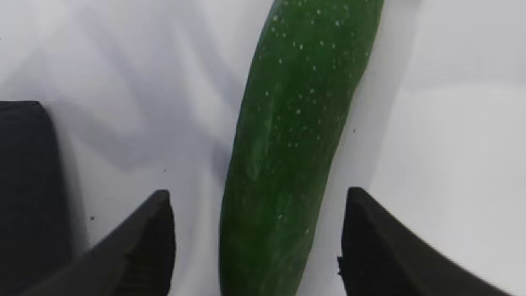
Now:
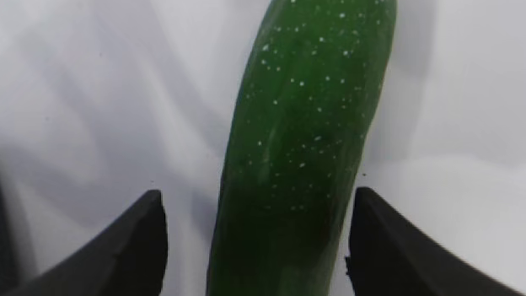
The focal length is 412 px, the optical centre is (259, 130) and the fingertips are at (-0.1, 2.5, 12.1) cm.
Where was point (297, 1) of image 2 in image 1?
out of view
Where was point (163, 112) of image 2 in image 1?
[192, 75]
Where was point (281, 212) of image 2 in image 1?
[280, 149]
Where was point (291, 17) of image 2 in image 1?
out of view
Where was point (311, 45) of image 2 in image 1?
[310, 16]
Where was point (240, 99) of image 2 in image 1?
[252, 58]
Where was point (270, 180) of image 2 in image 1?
[273, 123]
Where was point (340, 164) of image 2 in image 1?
[329, 112]
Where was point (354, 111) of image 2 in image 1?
[342, 72]
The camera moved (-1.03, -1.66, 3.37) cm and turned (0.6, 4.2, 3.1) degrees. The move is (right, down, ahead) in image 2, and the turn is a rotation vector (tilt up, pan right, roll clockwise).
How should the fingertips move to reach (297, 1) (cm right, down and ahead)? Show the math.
Same point in image 1: out of view, so can't triangulate
Depth by eye ≈ 12.7 cm
Right of the camera = (x - centre x) · depth / focal length = (297 - 259) · 12.7 / 412 = 1.2 cm
Down from the camera = (y - centre y) · depth / focal length = (1 - 130) · 12.7 / 412 = -4.0 cm
Offset = (right, down, depth) - fingertips = (1.2, -4.0, 12.7) - (-0.1, 2.5, 12.1) = (1.3, -6.5, 0.6) cm
Between the fingers? no
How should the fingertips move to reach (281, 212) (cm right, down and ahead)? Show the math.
Same point in image 1: (280, 149)
Lens distortion: small
Without the rotation = (280, 149) rotated by (-0.6, -4.2, -3.1) degrees = (251, 153)
Shift in y = 153 - 212 = -59 px
Pixels from centre = 153 - 130 = 23 px
Depth = (focal length · move down - pixels from centre · move ahead) / shift = (412 · (-1.66) - 23 · 3.37) / (-59) = (-683.92 - 77.51) / (-59) = -761.43 / (-59) = 12.9 cm
Right of the camera = (x - centre x) · depth / focal length = (281 - 259) · 12.9 / 412 = 0.7 cm
Down from the camera = (y - centre y) · depth / focal length = (212 - 130) · 12.9 / 412 = 2.6 cm
Offset = (right, down, depth) - fingertips = (0.7, 2.6, 12.9) - (-0.1, 2.5, 12.1) = (0.8, 0.1, 0.8) cm
Between the fingers? maybe
